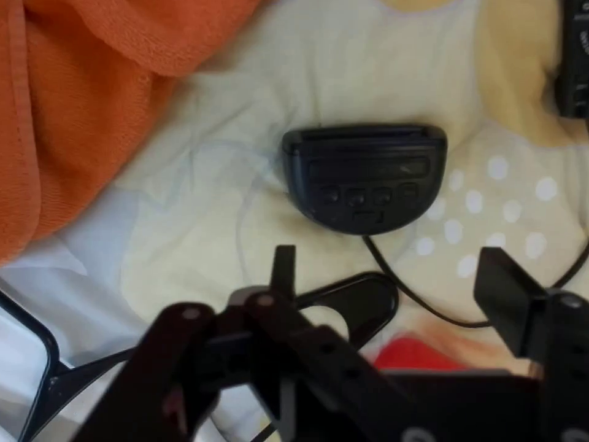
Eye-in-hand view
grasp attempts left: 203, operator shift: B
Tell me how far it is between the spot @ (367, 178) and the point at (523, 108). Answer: 113 millimetres
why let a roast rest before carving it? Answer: Resting lets the juices redistribute so less runs out when you cut it.
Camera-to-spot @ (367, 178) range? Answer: 264 millimetres
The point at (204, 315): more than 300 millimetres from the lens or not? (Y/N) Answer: N
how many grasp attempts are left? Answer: 203 grasp attempts
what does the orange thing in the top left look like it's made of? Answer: Fluffy towel-like fabric
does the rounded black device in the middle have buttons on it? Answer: Yes, a row of buttons
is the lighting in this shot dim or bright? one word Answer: Dim
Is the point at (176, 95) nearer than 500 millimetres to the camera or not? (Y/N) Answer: Y
